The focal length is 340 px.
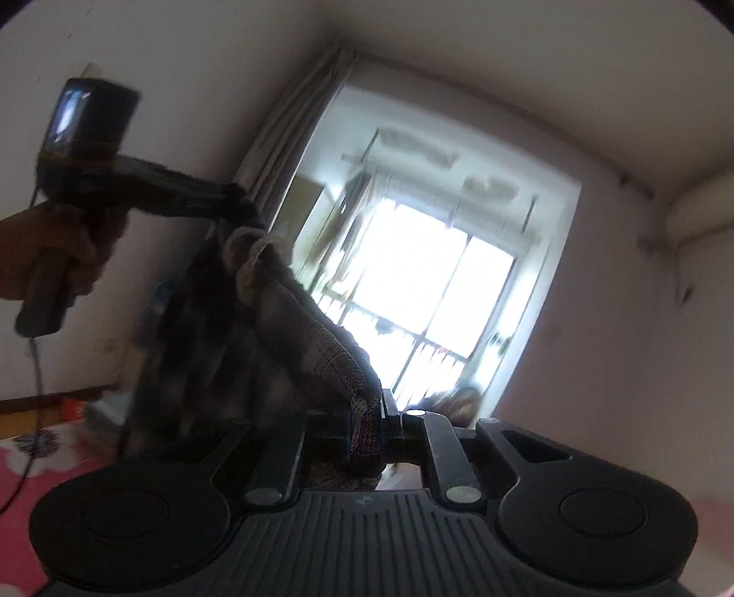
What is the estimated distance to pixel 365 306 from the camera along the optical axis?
2872 mm

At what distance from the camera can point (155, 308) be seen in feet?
5.174

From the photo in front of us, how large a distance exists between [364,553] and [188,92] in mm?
1683

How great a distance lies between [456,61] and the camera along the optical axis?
1523 millimetres

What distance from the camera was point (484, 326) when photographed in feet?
8.778

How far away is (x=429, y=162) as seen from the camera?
2.760 meters

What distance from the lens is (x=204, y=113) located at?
129.6 centimetres

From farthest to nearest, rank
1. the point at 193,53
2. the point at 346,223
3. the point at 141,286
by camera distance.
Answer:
1. the point at 346,223
2. the point at 141,286
3. the point at 193,53

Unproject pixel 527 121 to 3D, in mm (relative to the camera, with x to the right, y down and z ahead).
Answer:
(1004, -1178, 1679)

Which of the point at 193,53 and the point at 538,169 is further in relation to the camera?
the point at 538,169

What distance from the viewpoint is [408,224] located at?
285.2 cm

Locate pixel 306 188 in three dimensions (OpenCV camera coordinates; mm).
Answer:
(-376, -806, 2081)

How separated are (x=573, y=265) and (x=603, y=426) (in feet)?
3.030

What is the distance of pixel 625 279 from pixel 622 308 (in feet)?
0.554

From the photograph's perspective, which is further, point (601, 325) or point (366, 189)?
point (366, 189)

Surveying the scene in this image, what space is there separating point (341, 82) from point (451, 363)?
7.088 feet

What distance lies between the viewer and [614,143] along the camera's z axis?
1.415 metres
